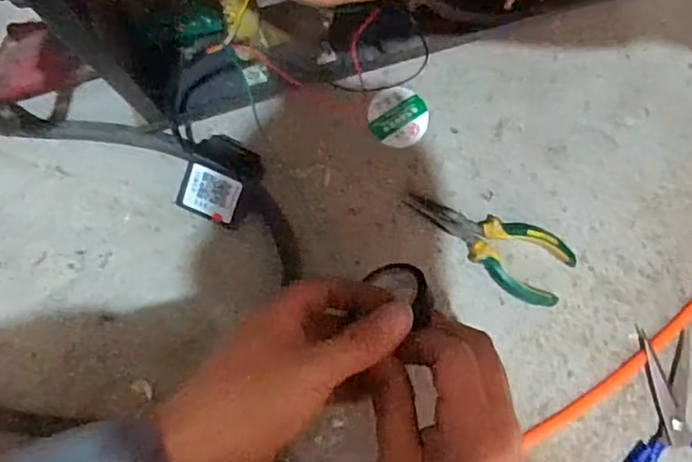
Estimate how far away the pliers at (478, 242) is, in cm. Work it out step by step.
Edges: (422, 194), (569, 266)
Actual size parallel to the image plane ≈ 14.3 cm
Size in the image = sqrt((569 - 422)^2 + (266 - 194)^2) = 164 px
Focal length ≈ 600 px
Distance from the camera = focal length * actual size / size in the image = 600 * 14.3 / 164 = 52.3 cm
